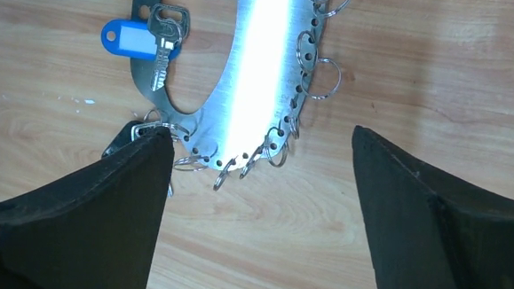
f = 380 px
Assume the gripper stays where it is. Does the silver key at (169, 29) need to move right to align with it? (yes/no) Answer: yes
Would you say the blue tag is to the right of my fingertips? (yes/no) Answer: no
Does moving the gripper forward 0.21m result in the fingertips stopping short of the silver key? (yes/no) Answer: no
